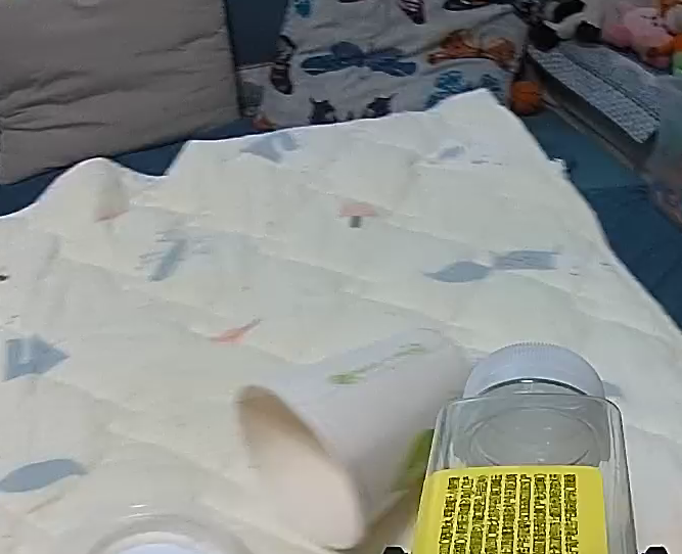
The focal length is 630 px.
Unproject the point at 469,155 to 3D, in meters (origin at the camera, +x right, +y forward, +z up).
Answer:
(0.100, 0.503, 0.100)

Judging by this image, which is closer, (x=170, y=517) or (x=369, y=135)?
(x=170, y=517)

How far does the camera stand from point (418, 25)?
142.1cm

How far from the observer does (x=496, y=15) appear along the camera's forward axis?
1455 millimetres

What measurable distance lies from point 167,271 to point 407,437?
0.779ft

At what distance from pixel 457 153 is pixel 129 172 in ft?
0.902

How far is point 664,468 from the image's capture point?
0.257 m

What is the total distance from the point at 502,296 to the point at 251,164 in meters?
0.237

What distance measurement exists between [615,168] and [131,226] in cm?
106.5

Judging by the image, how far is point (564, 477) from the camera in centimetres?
10.4

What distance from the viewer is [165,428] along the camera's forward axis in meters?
0.297

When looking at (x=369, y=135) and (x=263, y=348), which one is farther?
(x=369, y=135)

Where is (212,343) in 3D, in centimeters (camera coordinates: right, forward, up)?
(-7.2, 34.5, -3.4)

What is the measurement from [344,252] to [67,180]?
0.260 m

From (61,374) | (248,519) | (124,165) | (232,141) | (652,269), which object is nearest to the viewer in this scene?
(248,519)

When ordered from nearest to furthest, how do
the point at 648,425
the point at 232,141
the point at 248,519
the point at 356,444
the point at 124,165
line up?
the point at 356,444 < the point at 248,519 < the point at 648,425 < the point at 232,141 < the point at 124,165

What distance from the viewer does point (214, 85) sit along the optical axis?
4.667 ft

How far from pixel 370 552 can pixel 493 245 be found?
0.239 meters

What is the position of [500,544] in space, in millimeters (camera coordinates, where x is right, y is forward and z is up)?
(25, 95, -44)

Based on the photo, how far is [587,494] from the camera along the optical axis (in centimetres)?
10.1

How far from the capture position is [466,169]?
488 millimetres

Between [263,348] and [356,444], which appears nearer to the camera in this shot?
[356,444]

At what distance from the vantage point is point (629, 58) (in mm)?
1304
